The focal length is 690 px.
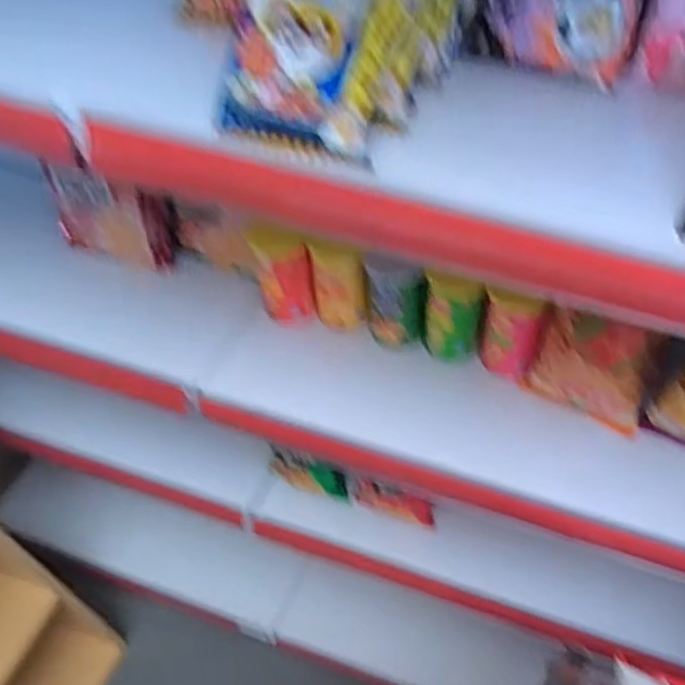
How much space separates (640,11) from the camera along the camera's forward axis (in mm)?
588

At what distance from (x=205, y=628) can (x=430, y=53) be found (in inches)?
49.41

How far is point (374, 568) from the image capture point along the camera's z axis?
0.979 metres

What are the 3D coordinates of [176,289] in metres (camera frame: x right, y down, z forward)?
(-0.214, -0.053, 0.994)

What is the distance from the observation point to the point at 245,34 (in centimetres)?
55.8

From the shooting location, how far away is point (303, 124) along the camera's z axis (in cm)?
54.3

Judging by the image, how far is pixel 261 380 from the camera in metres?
0.990

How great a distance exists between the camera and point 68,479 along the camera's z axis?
144.7 centimetres

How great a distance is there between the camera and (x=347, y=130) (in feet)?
1.714

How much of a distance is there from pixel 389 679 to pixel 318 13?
1216 mm

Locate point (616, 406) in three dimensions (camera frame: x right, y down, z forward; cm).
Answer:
(29.6, 7.2, 70.7)

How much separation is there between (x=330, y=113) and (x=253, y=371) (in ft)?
1.666

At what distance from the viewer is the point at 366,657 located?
4.418 feet

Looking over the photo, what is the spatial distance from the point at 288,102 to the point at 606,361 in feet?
1.257

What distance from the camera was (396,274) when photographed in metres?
0.789

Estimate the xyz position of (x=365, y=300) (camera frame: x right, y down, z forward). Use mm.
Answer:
(33, -38, 849)

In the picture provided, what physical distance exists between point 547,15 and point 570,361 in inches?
12.00

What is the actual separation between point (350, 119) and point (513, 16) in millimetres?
185
